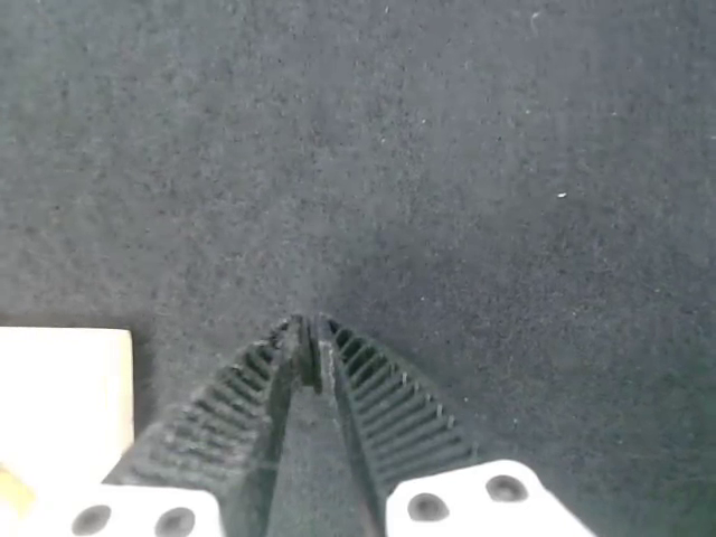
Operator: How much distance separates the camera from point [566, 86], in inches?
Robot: Depth: 5.4 in.
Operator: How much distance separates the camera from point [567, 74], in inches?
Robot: Depth: 5.4 in.
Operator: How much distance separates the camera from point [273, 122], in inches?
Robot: Depth: 5.3 in.
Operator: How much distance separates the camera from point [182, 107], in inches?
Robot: Depth: 5.3 in.
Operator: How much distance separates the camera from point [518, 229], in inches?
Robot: Depth: 5.4 in.
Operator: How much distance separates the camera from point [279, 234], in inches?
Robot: Depth: 5.4 in.
